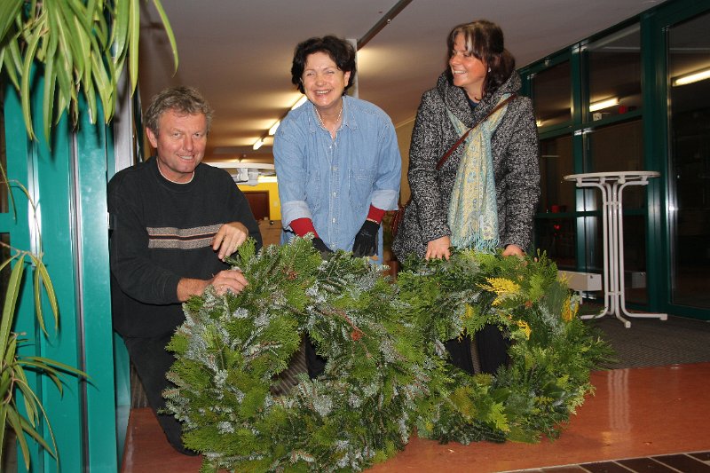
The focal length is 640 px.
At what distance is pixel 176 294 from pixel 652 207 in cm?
545

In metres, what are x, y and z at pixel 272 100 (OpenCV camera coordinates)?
(-1.40, -2.31, 10.88)

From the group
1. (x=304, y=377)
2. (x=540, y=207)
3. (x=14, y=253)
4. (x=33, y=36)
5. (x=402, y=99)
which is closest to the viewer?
(x=33, y=36)

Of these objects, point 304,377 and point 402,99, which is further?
point 402,99

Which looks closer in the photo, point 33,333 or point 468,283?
point 33,333

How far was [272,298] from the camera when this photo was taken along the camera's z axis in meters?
2.02

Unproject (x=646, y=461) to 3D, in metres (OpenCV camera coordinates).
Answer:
(0.98, 0.76, 2.15)

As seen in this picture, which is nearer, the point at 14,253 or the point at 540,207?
the point at 14,253

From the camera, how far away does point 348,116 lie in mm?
2611

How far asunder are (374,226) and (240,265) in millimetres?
733

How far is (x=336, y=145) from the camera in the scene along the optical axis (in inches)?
102

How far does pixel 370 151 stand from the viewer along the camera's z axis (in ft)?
8.61

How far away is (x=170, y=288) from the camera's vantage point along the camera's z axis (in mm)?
2168

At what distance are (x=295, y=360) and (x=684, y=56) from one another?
4.63m

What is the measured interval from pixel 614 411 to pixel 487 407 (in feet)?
2.84

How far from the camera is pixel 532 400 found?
226 cm

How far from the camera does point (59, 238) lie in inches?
74.5

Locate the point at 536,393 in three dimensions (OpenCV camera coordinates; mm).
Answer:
(650, 563, 2285)

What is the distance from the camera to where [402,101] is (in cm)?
1110

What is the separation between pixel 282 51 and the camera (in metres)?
7.67

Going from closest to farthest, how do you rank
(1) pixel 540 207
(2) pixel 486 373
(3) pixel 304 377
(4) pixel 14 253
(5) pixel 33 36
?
(5) pixel 33 36 → (4) pixel 14 253 → (3) pixel 304 377 → (2) pixel 486 373 → (1) pixel 540 207

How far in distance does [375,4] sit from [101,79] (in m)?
5.49

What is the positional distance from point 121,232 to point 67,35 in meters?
1.29
